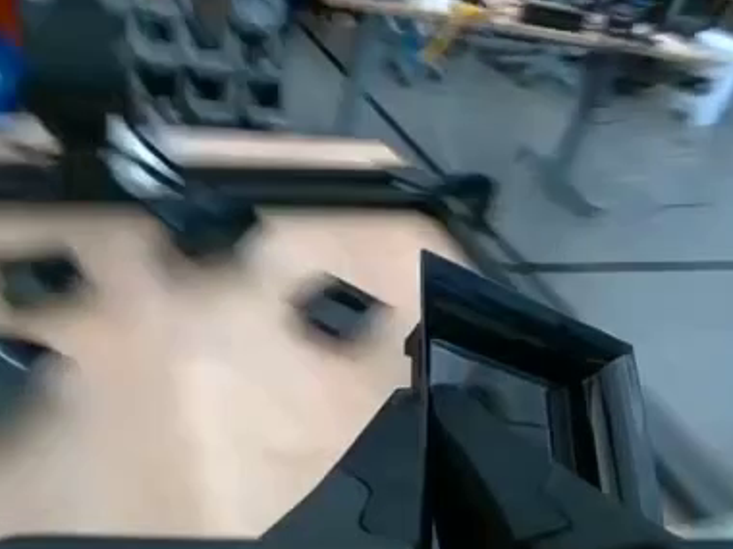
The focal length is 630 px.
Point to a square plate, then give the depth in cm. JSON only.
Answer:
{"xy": [529, 388], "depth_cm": 13.9}

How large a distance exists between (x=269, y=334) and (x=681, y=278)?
2565mm

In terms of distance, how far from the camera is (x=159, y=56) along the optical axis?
2.06 m

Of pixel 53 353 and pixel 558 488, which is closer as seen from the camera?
pixel 558 488

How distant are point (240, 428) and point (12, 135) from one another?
0.42m

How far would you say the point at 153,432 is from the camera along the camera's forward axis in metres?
0.38

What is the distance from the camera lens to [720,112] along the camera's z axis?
457.7 cm

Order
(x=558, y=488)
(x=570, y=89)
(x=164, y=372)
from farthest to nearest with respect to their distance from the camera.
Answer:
1. (x=570, y=89)
2. (x=164, y=372)
3. (x=558, y=488)

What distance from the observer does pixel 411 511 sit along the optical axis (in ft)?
0.20

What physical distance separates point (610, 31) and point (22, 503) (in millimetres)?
2681

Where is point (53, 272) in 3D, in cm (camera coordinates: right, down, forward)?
(-24.0, -0.1, 47.4)

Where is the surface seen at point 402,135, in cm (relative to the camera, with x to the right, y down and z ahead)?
(18.1, -71.0, 325.3)

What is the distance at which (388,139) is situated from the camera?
3.17 meters

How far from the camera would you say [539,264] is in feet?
7.99

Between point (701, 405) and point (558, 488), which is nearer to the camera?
point (558, 488)

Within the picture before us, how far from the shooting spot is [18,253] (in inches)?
19.18

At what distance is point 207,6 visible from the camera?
2.02 m

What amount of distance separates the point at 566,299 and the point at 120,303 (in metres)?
2.04
